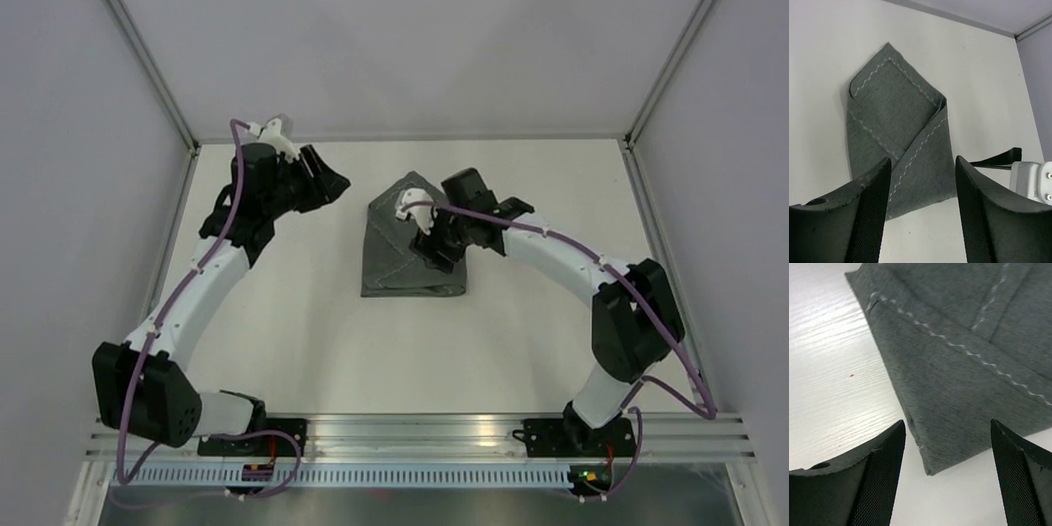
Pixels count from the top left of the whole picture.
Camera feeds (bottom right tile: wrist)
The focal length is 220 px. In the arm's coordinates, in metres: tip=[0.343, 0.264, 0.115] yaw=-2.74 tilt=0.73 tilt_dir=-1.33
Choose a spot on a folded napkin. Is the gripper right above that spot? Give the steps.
Folded napkin: at (994, 356)
Where the gripper would land: (936, 403)
Offset right in the image ≈ 0.067 m
Offset up in the image ≈ 0.050 m
Image right, in the arm's axes = (cos(yaw), sin(yaw)) = (cos(-2.74), sin(-2.74)) = (-0.920, -0.391)
Image up, in the arm's axes = (-sin(yaw), cos(yaw)) = (0.391, -0.920)
Move = offset right × image right + offset up × image up = 0.067 × (-0.920, -0.391) + 0.050 × (0.391, -0.920) = (-0.042, -0.072) m
New position = tip + move = (0.343, 0.264) + (-0.042, -0.072) = (0.301, 0.192) m
Length of the move = √((-0.042)² + (-0.072)²) = 0.083 m
Lined up (within 0.02 m)? 0.083 ≥ 0.02, so no
